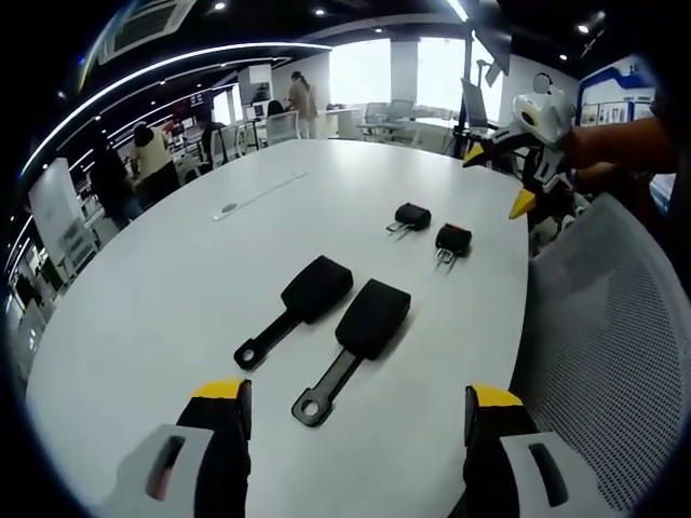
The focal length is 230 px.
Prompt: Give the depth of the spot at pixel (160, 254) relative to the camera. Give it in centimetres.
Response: Close to 35.2 centimetres.

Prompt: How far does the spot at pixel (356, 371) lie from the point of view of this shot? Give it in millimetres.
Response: The spot at pixel (356, 371) sits about 205 millimetres away.

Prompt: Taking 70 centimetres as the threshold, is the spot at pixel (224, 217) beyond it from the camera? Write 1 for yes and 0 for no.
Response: 0

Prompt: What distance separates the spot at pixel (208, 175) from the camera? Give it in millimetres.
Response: Maybe 697 millimetres.

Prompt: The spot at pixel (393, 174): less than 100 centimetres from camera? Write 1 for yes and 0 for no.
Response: 1

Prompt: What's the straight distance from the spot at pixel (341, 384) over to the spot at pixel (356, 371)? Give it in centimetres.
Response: Around 2.0 centimetres.

